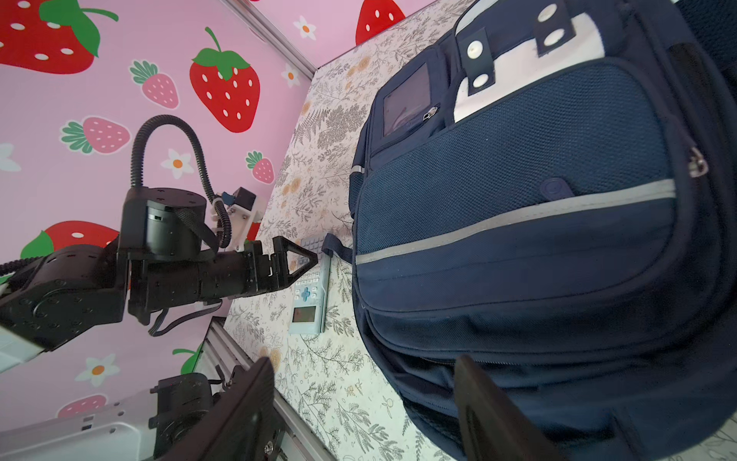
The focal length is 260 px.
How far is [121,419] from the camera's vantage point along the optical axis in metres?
0.300

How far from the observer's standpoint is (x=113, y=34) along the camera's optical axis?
516mm

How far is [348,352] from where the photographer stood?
36.2cm

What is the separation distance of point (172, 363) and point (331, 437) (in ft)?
1.715

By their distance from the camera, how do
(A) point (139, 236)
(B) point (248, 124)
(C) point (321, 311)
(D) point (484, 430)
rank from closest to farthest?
1. (D) point (484, 430)
2. (A) point (139, 236)
3. (C) point (321, 311)
4. (B) point (248, 124)

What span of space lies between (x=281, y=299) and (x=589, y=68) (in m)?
0.521

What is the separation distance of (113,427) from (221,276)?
20.4cm

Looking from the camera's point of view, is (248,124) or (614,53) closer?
(614,53)

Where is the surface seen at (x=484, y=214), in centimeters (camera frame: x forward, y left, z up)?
(20.2, -9.4, 0.7)

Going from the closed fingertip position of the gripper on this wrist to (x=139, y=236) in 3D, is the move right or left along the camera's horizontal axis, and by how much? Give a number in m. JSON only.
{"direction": "left", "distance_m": 0.199}

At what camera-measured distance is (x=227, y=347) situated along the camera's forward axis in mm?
589

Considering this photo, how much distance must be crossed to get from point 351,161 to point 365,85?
0.571ft

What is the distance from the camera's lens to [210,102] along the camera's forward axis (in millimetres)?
643

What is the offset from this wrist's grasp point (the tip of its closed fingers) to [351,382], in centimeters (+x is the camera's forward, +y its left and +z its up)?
(24.9, 1.6, -14.6)

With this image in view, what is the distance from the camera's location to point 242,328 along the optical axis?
1.893 feet

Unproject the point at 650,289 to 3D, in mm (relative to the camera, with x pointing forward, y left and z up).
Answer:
(124, -137, -29)

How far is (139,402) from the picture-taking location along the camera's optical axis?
325mm

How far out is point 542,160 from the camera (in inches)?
7.16

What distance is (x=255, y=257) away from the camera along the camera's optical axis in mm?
310

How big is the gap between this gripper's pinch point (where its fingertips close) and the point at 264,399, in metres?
0.033

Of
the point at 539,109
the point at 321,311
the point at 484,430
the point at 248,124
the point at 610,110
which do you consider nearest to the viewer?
the point at 484,430

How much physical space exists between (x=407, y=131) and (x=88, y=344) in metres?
0.736

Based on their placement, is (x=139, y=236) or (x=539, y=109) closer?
(x=539, y=109)

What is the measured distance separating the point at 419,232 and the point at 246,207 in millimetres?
248

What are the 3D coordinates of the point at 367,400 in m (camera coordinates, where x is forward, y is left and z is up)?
(0.320, -0.004, -0.204)

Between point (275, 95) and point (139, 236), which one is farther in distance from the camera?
point (275, 95)

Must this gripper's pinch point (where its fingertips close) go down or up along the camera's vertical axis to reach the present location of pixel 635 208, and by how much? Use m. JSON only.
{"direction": "up", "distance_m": 0.058}
